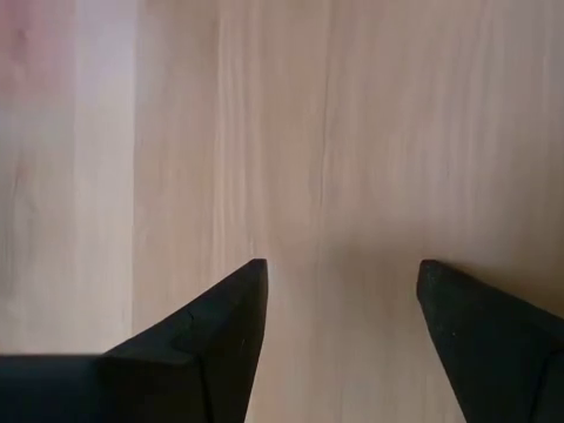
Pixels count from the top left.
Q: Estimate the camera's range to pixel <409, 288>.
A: I'd estimate 9.7 cm.
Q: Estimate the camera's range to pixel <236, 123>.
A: I'd estimate 12.5 cm.
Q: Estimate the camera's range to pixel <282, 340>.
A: I'd estimate 11.9 cm.
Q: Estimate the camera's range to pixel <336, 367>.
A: I'd estimate 11.0 cm.
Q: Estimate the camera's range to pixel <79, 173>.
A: I'd estimate 17.3 cm.
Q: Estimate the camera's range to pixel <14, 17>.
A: I'd estimate 19.5 cm.
